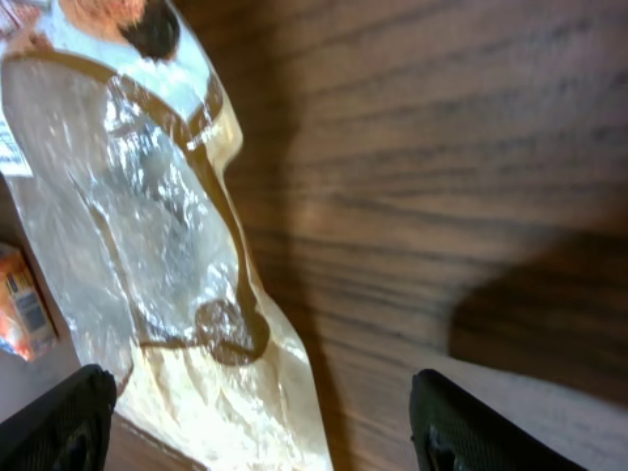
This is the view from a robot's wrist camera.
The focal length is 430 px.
**Please verify whether the lens is less than 200 mm from pixel x=509, y=336.**
Yes

**Please verify whether the lens is less than 80 mm from pixel x=261, y=162.**
No

**Please verify whether the lens is less than 200 mm from pixel x=506, y=250.**
Yes

**Please verify whether the lens is less than 40 mm from pixel x=424, y=266.**
No

**Please verify whether the lens is less than 200 mm from pixel x=327, y=313.**
Yes

**Please verify whether the lens is less than 51 mm from pixel x=516, y=244.**
No

**what's the real distance pixel x=506, y=250 to pixel x=327, y=313
Report lengths in millimeters.**
52 mm

